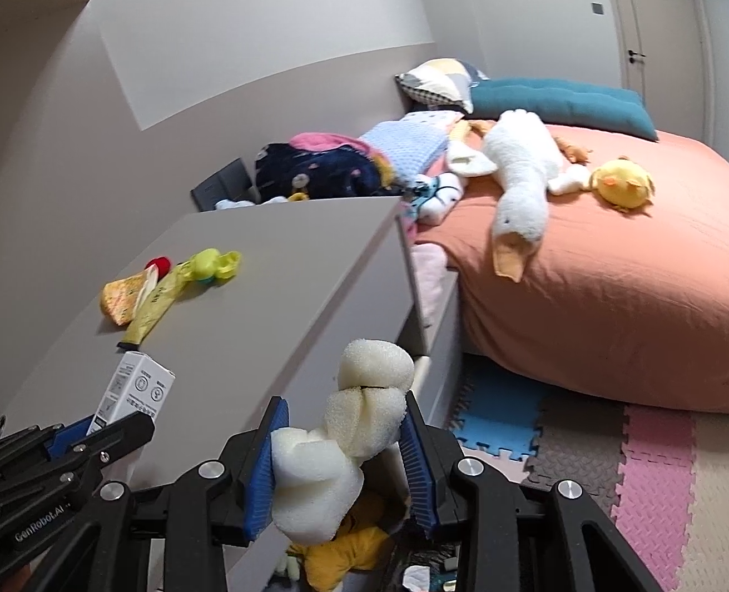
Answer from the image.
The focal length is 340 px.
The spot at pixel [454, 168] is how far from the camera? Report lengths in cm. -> 96.2 cm.
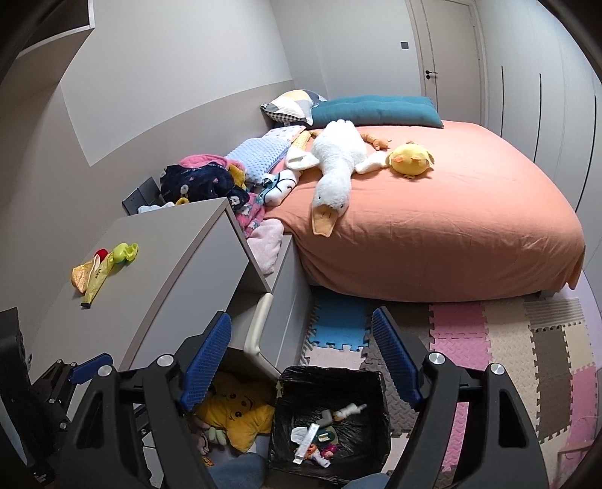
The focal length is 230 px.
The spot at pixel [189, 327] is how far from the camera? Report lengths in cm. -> 35.4 cm.
